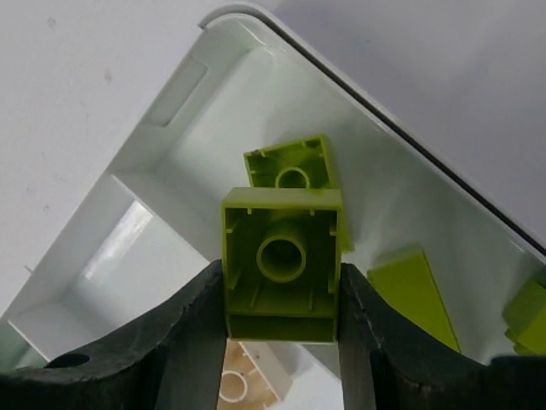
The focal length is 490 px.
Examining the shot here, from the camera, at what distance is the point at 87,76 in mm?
234

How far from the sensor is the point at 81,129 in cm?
23.7

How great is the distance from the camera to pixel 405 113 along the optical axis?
19.7 cm

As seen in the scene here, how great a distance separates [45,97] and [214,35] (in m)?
0.108

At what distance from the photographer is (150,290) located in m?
0.227

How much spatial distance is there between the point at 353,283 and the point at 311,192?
3.1cm

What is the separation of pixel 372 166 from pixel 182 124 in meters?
0.082

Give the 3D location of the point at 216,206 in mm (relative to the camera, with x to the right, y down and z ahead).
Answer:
(-25, 1, 215)

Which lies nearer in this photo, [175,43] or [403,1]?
[403,1]

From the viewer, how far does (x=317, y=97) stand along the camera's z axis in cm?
20.1

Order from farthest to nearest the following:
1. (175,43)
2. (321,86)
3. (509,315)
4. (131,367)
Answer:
(175,43)
(321,86)
(509,315)
(131,367)

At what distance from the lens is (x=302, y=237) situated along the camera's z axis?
137mm

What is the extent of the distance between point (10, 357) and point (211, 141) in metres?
0.142

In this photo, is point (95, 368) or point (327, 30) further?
point (327, 30)

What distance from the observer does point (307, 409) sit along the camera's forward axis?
21.1 centimetres

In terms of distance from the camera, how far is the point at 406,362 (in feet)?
0.240

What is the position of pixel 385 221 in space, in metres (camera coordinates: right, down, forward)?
(0.046, 0.007, 0.197)

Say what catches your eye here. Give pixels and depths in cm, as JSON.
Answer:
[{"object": "yellow-green brick", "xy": [281, 254], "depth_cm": 14.2}]
